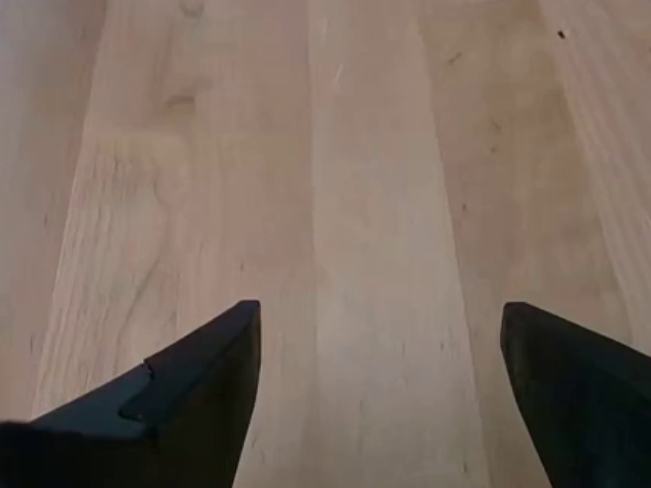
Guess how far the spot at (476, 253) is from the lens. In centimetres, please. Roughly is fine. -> Roughly 16 cm.
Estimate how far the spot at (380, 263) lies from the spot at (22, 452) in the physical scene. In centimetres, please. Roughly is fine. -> Roughly 13 cm.
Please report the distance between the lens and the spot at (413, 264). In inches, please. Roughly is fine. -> The spot at (413, 264) sits about 6 in away.
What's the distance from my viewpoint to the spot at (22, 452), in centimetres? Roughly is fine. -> It's roughly 4 cm from the lens.
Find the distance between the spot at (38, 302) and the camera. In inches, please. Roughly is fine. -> 7 in or so.
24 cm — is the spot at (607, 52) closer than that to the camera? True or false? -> true
